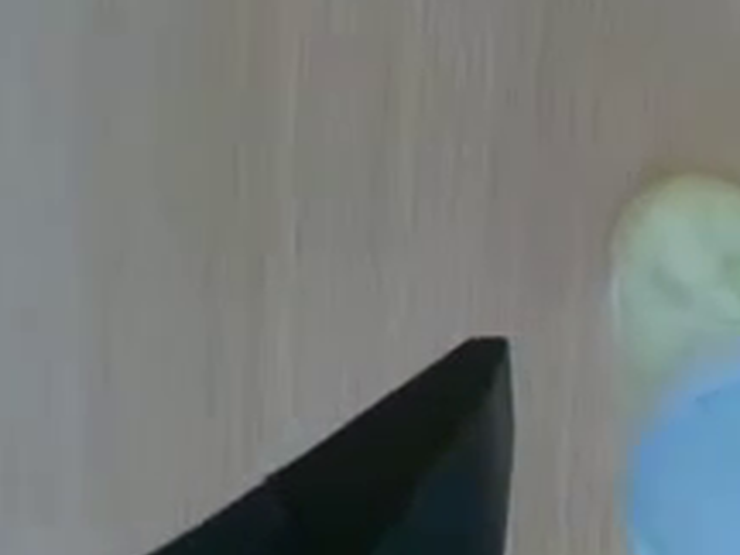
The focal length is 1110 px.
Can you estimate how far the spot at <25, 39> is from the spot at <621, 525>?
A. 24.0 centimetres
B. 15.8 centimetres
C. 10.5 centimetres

C.

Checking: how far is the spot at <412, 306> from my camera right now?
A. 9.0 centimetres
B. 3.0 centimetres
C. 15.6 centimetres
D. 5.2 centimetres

C.

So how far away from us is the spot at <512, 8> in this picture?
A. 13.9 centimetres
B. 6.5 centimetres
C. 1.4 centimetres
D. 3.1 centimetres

A.

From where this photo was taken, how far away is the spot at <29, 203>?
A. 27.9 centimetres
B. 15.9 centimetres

B.

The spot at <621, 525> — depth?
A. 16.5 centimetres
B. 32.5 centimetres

A.

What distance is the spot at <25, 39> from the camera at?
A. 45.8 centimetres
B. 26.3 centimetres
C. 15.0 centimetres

C.

